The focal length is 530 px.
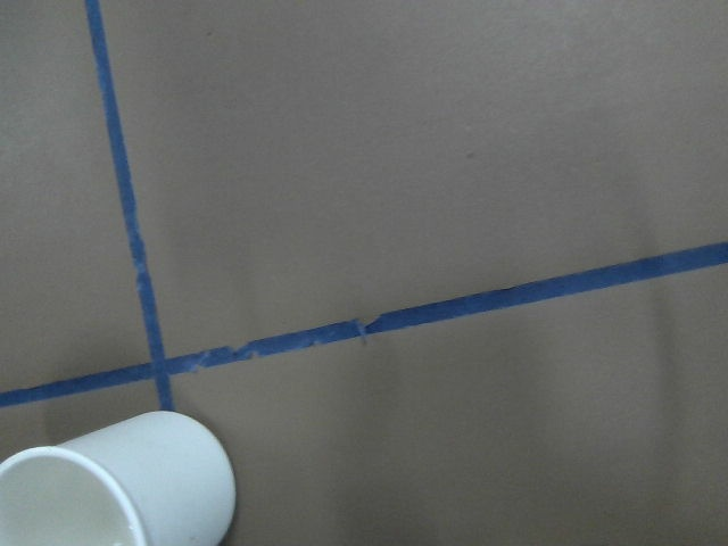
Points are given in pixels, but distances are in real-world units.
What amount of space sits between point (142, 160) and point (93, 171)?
0.115ft

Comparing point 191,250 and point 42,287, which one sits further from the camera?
point 42,287

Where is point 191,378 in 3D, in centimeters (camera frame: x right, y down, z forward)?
(-10.2, 6.3, 30.9)

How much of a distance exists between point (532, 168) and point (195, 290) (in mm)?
200

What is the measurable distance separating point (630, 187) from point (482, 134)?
0.076 meters

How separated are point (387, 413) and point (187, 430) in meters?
0.110

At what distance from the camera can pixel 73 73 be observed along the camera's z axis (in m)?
0.331

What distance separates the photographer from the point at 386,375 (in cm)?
28.1

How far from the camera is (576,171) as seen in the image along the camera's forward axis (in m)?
0.259

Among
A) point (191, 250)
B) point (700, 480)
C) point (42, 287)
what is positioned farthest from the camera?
point (42, 287)

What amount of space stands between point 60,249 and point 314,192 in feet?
0.562

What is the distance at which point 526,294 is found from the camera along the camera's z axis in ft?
0.867

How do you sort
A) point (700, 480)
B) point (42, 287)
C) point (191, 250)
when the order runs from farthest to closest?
1. point (42, 287)
2. point (191, 250)
3. point (700, 480)

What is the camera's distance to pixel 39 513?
257 mm

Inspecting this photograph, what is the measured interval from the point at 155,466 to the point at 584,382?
0.210 m

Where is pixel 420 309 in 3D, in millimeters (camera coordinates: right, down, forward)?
(29, 20, 277)

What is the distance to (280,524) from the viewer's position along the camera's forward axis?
0.295 metres

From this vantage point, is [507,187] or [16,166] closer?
[507,187]

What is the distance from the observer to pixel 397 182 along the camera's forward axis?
28.1 centimetres

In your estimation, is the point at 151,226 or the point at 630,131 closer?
the point at 630,131

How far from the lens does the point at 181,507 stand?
24.8 centimetres

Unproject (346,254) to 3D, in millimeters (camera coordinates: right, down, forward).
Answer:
(-10, -9, 287)

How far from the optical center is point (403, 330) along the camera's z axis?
0.279m
